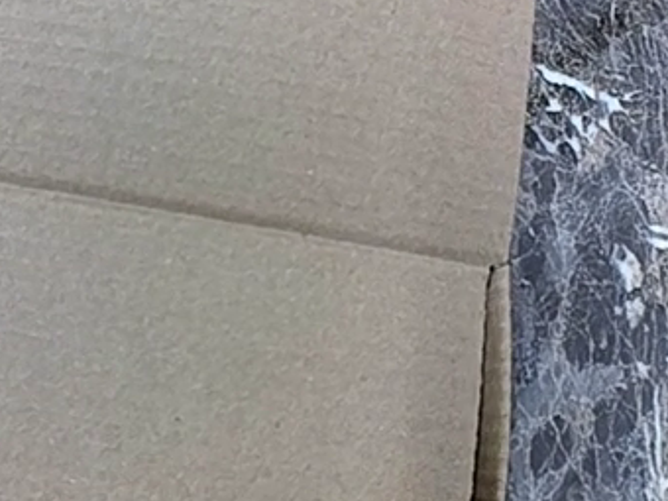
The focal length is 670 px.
Prompt: Looking at this photo, what's the depth of the surface at <380, 260>? In centimetres, please.
Response: 11.6 cm

Prompt: Looking at this photo, what's the depth of the surface at <336, 425>? In centimetres, please.
Response: 10.7 cm

Prompt: Looking at this photo, what's the depth of the surface at <344, 474>? In centimetres, please.
Response: 10.6 cm

Prompt: Looking at this photo, what's the depth of the surface at <128, 97>? In centimetres, please.
Response: 10.7 cm

Prompt: Looking at this photo, what's the depth of the surface at <500, 128>? In centimetres, please.
Response: 12.1 cm

Prompt: Looking at this photo, what's the depth of the surface at <472, 488>? In centimetres, please.
Response: 10.9 cm

